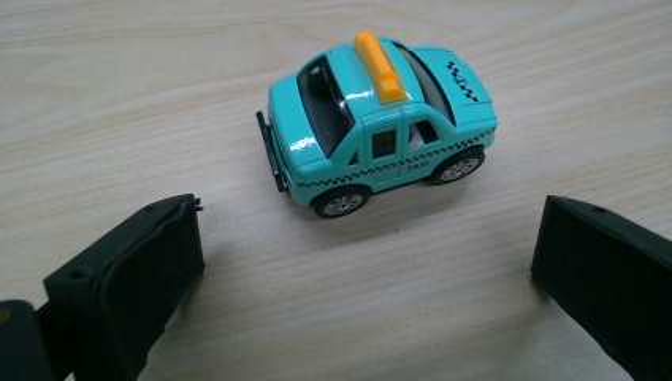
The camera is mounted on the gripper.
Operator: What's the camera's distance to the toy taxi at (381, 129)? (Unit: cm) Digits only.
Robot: 8.2
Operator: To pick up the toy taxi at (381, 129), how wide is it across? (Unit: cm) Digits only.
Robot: 4.0
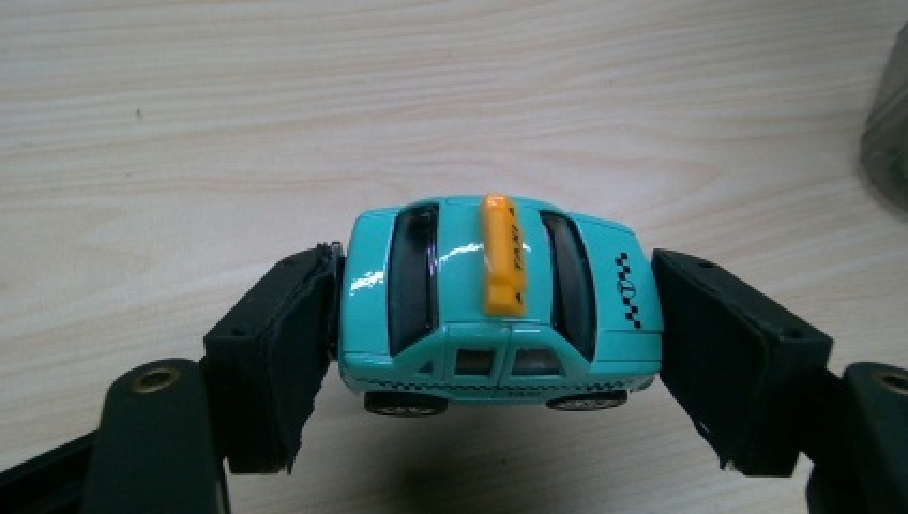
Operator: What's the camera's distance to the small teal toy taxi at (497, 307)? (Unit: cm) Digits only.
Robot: 7.0
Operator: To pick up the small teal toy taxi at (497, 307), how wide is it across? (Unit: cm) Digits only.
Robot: 3.5
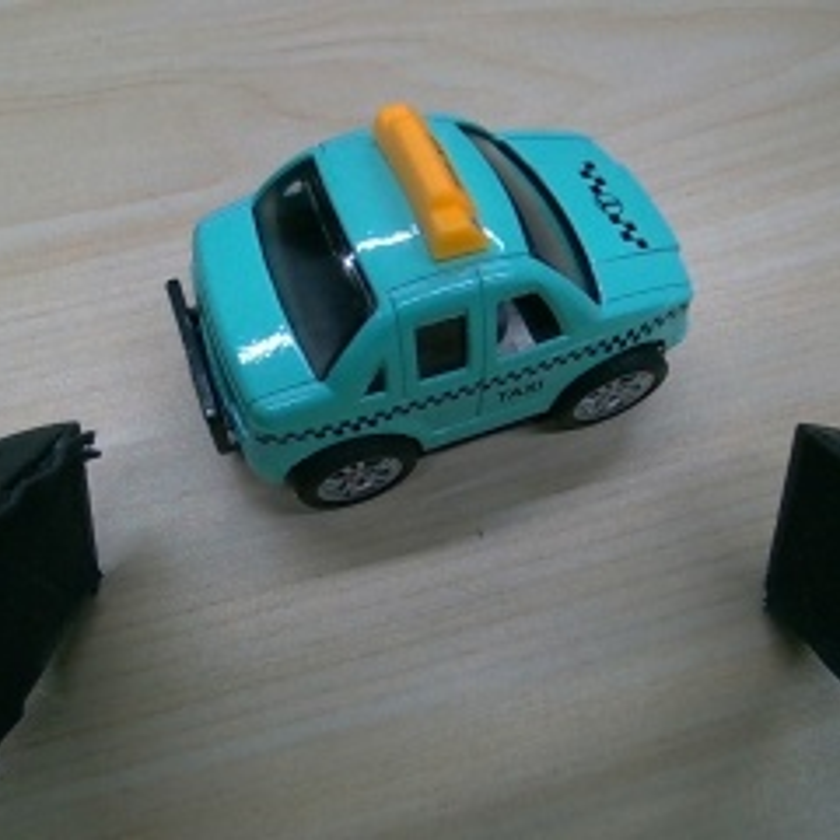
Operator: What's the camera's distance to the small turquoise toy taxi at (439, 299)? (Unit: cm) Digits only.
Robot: 8.3
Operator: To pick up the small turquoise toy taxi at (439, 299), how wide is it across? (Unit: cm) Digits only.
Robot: 4.1
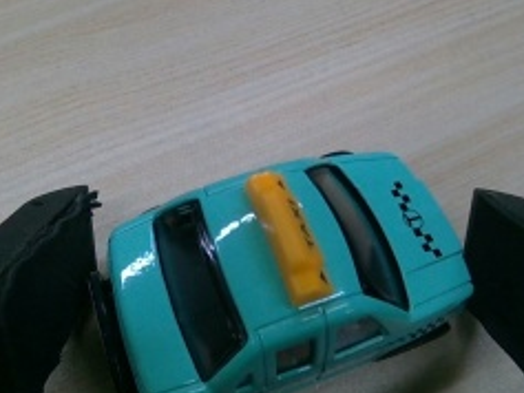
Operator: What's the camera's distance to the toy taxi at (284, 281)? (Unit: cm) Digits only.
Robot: 7.0
